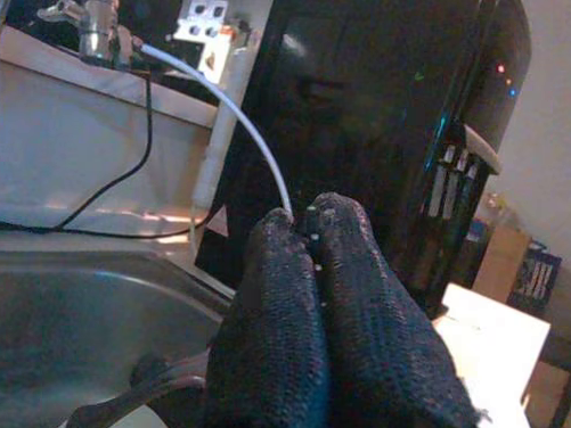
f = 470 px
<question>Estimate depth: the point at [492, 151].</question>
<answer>Looks like 0.585 metres.</answer>
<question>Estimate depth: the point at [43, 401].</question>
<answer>Looks like 0.505 metres.</answer>
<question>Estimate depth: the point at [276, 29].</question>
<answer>Looks like 0.591 metres.</answer>
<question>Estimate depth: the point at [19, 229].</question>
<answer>Looks like 0.543 metres.</answer>
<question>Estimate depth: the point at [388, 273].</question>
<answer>Looks like 0.072 metres.</answer>
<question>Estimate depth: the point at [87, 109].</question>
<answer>Looks like 0.560 metres.</answer>
